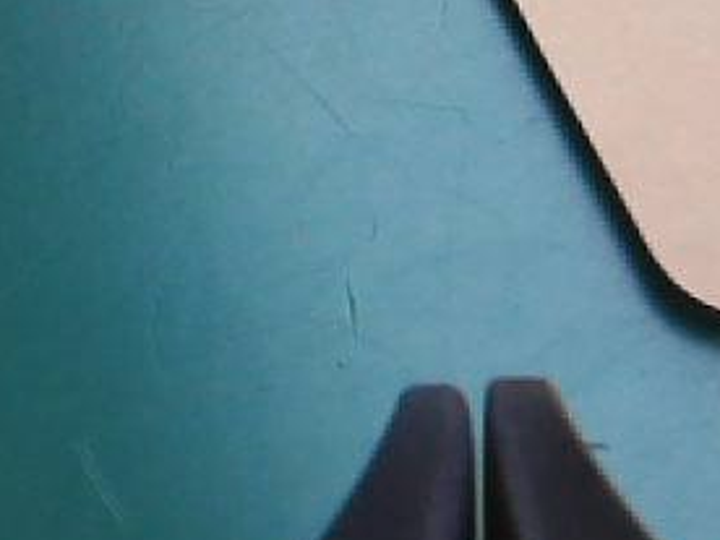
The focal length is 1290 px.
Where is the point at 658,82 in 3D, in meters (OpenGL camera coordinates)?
(0.063, 0.039, -0.264)

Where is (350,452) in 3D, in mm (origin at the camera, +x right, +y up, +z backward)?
(-1, -33, -240)

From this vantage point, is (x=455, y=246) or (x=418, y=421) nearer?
(x=418, y=421)

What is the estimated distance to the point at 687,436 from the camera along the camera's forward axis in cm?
23.6

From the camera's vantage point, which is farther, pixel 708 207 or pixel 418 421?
pixel 708 207

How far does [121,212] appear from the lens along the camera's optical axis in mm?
263

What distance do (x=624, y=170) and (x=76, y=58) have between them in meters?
0.119

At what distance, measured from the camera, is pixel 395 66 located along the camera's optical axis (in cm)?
27.2

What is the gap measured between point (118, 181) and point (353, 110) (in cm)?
5.0

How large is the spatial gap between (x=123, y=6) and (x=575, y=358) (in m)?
0.125

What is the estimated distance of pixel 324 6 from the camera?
11.02 inches

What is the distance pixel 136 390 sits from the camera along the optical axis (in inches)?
9.77

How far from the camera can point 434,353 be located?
0.246 metres

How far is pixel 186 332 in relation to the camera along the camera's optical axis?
252mm

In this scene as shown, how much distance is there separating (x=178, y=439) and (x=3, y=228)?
0.190 ft

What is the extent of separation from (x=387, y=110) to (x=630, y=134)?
0.166ft

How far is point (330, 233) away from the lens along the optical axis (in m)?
0.258

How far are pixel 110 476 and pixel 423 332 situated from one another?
6.2 cm

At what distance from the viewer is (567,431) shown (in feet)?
0.346

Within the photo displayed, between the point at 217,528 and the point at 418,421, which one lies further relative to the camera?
the point at 217,528

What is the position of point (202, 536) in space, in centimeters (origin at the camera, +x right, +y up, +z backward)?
(-2.7, -4.6, -23.7)
